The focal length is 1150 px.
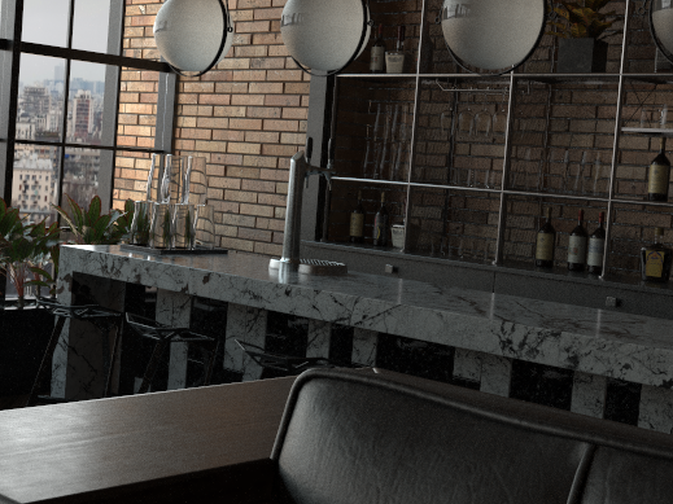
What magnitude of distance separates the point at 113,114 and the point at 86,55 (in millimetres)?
419

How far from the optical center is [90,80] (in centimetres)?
677

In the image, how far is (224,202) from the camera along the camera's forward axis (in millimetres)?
6945

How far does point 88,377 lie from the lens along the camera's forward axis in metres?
4.91

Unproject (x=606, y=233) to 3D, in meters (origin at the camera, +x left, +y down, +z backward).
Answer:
(-1.22, -0.09, -5.40)

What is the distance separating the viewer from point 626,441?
510 millimetres

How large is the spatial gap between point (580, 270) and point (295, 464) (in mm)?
5212

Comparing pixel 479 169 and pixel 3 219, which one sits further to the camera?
pixel 479 169

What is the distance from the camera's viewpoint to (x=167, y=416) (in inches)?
27.8

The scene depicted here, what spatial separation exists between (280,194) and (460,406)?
20.1 feet

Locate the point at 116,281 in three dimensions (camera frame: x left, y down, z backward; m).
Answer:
(0.95, 0.13, -4.91)

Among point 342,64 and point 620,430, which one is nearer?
point 620,430

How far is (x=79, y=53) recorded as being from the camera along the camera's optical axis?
263 inches

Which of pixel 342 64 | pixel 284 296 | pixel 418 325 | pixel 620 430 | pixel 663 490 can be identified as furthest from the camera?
pixel 342 64

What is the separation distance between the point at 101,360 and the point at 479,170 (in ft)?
7.04

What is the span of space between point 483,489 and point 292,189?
12.9 feet

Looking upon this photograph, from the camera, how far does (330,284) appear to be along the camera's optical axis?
411cm

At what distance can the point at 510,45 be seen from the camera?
3.74 m

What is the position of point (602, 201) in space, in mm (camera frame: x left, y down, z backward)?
(-1207, -234, -5413)

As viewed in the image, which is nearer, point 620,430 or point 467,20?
point 620,430

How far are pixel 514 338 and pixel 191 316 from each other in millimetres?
1613

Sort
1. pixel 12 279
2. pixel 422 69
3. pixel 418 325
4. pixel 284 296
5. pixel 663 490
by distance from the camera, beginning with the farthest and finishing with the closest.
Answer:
1. pixel 12 279
2. pixel 422 69
3. pixel 284 296
4. pixel 418 325
5. pixel 663 490

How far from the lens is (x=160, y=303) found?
4.73m
